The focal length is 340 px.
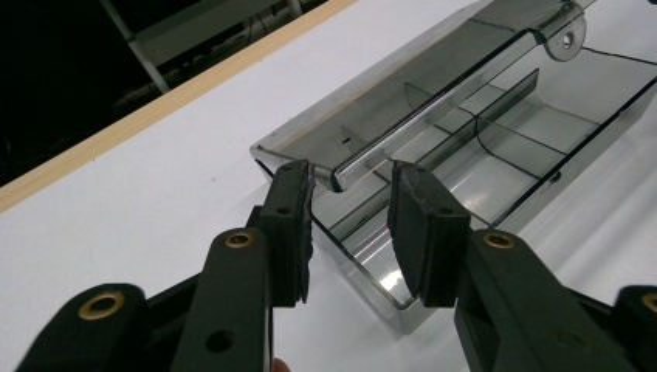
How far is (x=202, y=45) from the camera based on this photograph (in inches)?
77.50

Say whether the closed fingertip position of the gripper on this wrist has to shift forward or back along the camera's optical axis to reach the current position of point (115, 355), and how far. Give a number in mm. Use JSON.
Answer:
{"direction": "back", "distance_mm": 62}

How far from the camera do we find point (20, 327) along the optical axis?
213mm

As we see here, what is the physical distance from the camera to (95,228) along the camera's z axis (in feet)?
0.850

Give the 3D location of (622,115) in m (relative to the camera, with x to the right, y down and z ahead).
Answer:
(0.140, -0.033, 0.158)

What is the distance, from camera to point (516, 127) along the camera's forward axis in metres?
0.217

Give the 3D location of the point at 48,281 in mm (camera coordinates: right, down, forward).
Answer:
(-196, 68, 234)

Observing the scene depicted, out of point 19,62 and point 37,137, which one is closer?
point 19,62

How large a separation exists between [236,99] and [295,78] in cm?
6.3

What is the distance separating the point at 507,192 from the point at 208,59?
2.069 metres

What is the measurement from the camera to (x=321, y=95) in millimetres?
301

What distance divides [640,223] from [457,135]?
9.8 cm

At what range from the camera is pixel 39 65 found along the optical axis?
137.6cm

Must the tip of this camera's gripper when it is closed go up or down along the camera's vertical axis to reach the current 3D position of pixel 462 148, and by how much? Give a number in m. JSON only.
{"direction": "up", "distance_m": 0.031}

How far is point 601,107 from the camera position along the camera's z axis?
201mm

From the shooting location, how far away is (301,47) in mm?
372

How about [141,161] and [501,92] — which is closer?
[501,92]

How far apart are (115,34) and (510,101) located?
2.084m

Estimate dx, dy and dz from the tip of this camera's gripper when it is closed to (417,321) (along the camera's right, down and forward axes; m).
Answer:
(0.029, 0.053, 0.034)

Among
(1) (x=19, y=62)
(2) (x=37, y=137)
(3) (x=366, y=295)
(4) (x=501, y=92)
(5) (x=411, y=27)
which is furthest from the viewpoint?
(2) (x=37, y=137)

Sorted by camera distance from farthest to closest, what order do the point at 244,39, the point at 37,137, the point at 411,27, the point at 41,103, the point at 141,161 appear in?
the point at 244,39 → the point at 37,137 → the point at 41,103 → the point at 411,27 → the point at 141,161

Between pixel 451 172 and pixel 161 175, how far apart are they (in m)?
0.229

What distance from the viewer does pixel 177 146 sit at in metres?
0.305

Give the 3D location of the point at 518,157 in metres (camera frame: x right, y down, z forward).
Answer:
(0.112, -0.016, 0.196)

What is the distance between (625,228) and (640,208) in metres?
0.016

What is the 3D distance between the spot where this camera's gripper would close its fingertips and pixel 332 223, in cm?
9.5

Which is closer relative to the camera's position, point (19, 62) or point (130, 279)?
point (130, 279)
